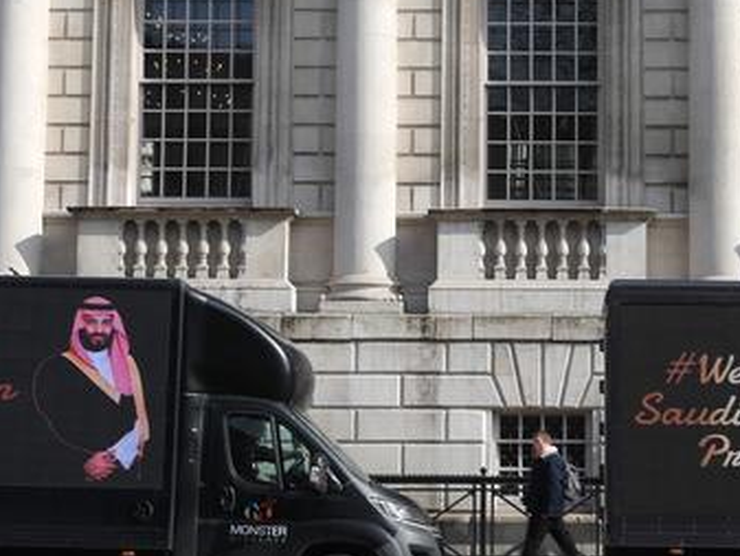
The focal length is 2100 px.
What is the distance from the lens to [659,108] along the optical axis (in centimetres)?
2680

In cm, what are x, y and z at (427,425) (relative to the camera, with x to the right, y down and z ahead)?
(71, 182, 2604)

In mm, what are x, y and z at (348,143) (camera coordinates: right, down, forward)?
(-280, -1705, 26652)

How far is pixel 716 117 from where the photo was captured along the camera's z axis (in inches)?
1036

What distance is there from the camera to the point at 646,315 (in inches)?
782

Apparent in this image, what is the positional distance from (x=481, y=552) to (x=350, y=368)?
3.24 meters

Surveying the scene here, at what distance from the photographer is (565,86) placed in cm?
2728

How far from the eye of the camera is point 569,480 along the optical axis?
23595 mm

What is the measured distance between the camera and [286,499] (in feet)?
64.1

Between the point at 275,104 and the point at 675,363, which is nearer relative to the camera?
the point at 675,363

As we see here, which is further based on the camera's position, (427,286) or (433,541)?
(427,286)

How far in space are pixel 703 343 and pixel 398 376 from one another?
705cm

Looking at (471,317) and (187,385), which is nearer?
(187,385)

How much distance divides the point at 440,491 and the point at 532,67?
587cm

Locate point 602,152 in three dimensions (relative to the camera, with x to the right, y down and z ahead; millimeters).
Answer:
(3008, -1616, 26959)

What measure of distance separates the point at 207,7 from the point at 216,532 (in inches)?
400

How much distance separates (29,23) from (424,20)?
5.10 m

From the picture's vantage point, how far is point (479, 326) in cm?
2606

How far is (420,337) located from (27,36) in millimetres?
6401

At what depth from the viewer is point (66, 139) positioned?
89.7 ft

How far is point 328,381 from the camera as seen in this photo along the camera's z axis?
26236mm
